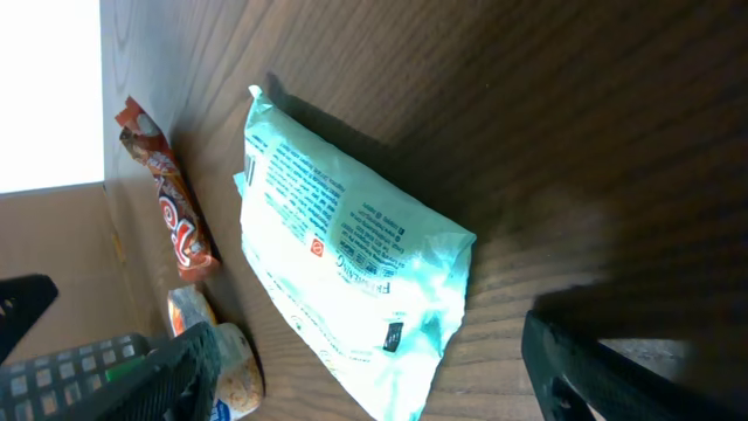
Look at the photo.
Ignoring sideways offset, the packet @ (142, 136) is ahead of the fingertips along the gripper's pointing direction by 9.3 in.
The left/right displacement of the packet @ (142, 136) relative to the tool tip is 7.5 in left.
